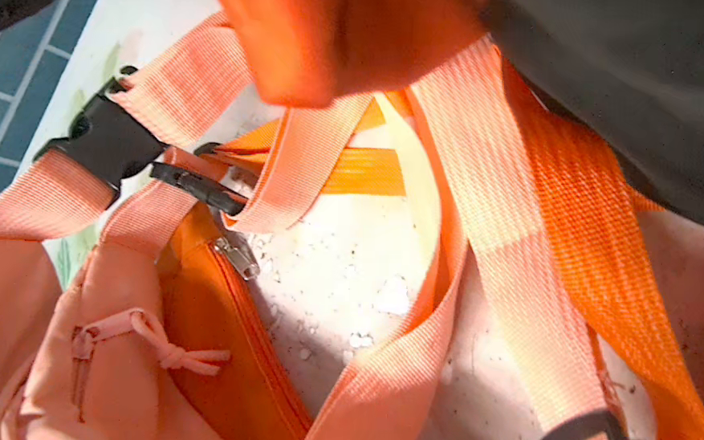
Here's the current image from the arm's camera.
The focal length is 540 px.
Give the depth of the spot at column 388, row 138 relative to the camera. ~29.4 centimetres
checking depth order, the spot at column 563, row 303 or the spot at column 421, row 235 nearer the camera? the spot at column 563, row 303
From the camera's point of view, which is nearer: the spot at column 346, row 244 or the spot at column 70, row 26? the spot at column 346, row 244
